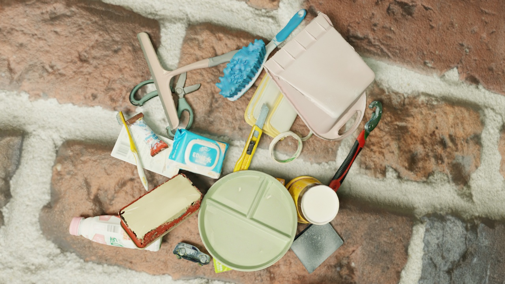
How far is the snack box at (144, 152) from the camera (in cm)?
84.7
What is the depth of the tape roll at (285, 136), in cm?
89.5
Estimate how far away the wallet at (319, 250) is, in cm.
92.4
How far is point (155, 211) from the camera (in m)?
0.750
